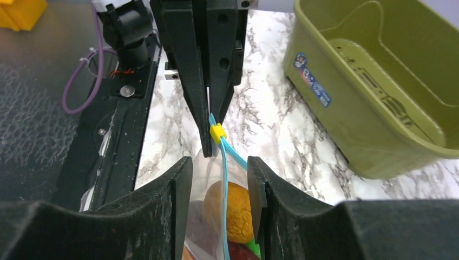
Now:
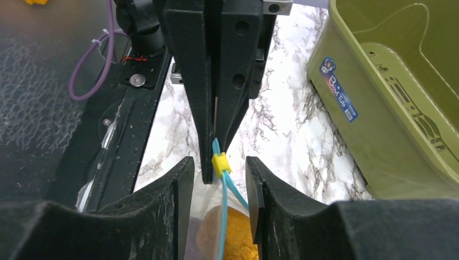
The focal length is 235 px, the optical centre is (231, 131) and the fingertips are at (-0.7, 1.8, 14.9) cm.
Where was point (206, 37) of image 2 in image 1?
[193, 29]
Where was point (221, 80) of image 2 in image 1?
[210, 64]
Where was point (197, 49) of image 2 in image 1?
[187, 40]
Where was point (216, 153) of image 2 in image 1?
[213, 124]
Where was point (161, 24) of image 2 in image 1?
[158, 25]
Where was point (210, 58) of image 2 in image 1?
[199, 48]
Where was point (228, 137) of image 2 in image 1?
[221, 112]
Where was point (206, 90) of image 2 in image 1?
[199, 74]
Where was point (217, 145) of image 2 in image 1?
[213, 118]
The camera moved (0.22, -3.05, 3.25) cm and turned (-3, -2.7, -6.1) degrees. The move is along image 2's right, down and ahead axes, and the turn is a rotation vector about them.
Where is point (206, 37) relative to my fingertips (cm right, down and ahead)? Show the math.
Match in image 1: (193, 29)
Lens distortion: small
With the camera's turn undone = (193, 29) rotated by (3, 2.7, 6.1) degrees = (215, 12)
Parallax in y = 12 - 37 = -25 px
Pixels from centre = 12 - 131 = -119 px
Depth = (focal length * move down - pixels from centre * move ahead) / parallax = (235 * (-3.05) - (-119) * 3.25) / (-25) = (-716.75 - (-386.75)) / (-25) = -330 / (-25) = 13.2 cm
Right of the camera = (x - centre x) * depth / focal length = (206 - 231) * 13.2 / 235 = -1.4 cm
Down from the camera = (y - centre y) * depth / focal length = (37 - 131) * 13.2 / 235 = -5.3 cm
Offset = (right, down, depth) - fingertips = (-1.4, -5.3, 13.2) - (-0.7, 1.8, 14.9) = (-0.7, -7.1, -1.7) cm
If I closed now, would that point be between the fingertips? no
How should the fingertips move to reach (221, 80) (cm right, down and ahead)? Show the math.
Match in image 1: (210, 64)
Lens distortion: small
With the camera's turn undone = (210, 64) rotated by (3, 2.7, 6.1) degrees = (229, 49)
Parallax in y = 49 - 80 = -31 px
Pixels from centre = 49 - 131 = -82 px
Depth = (focal length * move down - pixels from centre * move ahead) / parallax = (235 * (-3.05) - (-82) * 3.25) / (-31) = (-716.75 - (-266.5)) / (-31) = -450.25 / (-31) = 14.5 cm
Right of the camera = (x - centre x) * depth / focal length = (221 - 231) * 14.5 / 235 = -0.6 cm
Down from the camera = (y - centre y) * depth / focal length = (80 - 131) * 14.5 / 235 = -3.1 cm
Offset = (right, down, depth) - fingertips = (-0.6, -3.1, 14.5) - (-0.7, 1.8, 14.9) = (0.1, -4.9, -0.4) cm
If I closed now, would that point be between the fingertips? no
